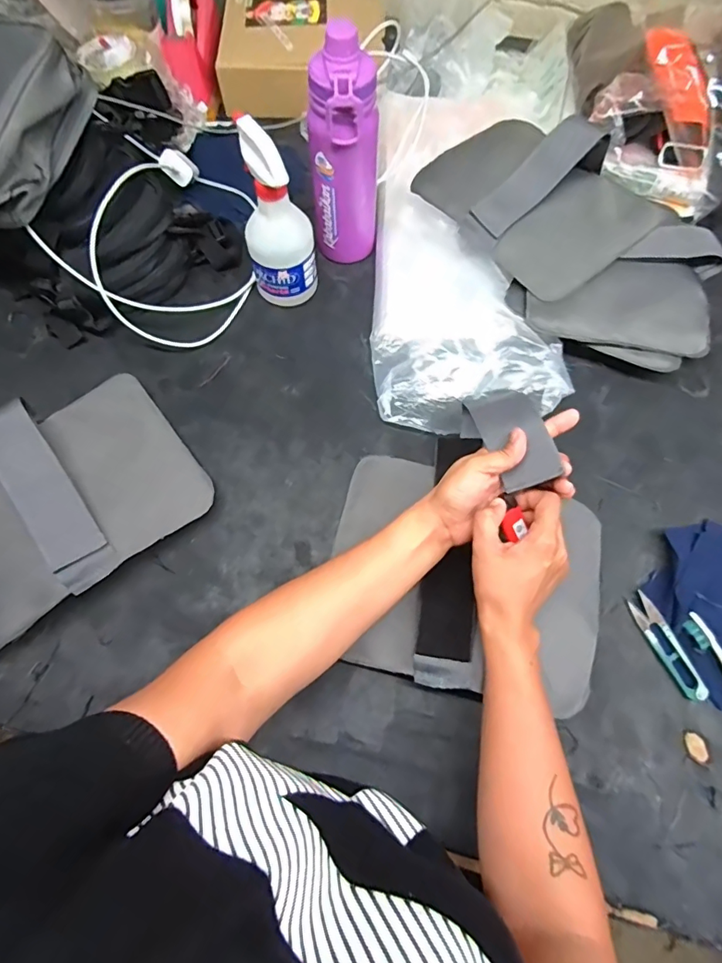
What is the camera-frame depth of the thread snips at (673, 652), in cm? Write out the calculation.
Edges: (636, 592), (704, 701)
True size across the line of sight ≈ 12.4 cm
Size in pixels = √((704 - 636)² + (701 - 592)²) = 128 px
Focal length ≈ 470 px
Distance = focal length · true size / size in pixels = 470 · 12.4 / 128 = 45.5 cm
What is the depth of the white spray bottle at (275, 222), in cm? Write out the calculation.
Edges: (252, 117), (279, 306)
True size across the line of sight ≈ 21.9 cm
Size in pixels = √((279 - 252)² + (306 - 117)²) = 191 px
Distance = focal length · true size / size in pixels = 470 · 21.9 / 191 = 53.9 cm
